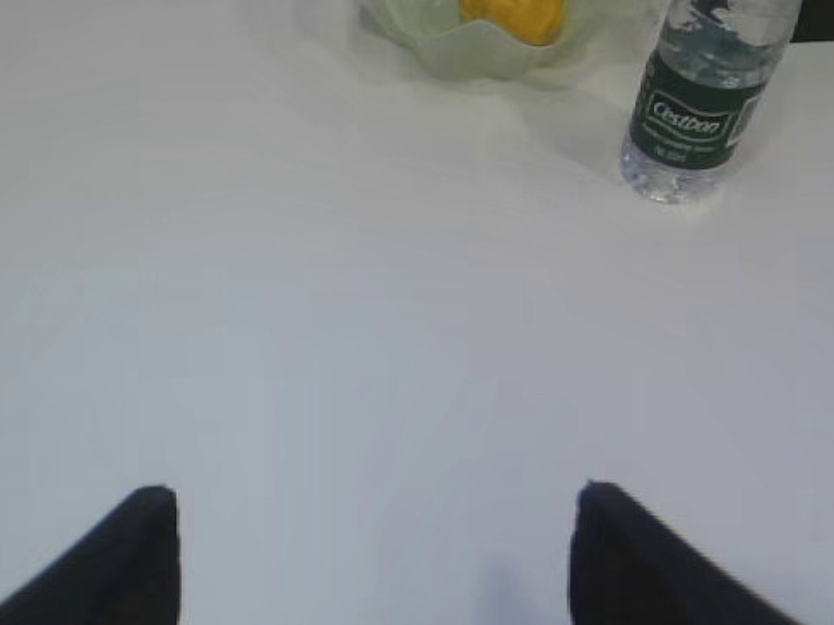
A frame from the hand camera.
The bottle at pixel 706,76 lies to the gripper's right.
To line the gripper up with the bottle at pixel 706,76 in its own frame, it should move 6.6 in right and 1.4 in up.
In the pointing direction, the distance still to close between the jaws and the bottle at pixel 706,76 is 13.4 in.
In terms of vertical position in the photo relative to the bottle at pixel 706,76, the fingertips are further down.
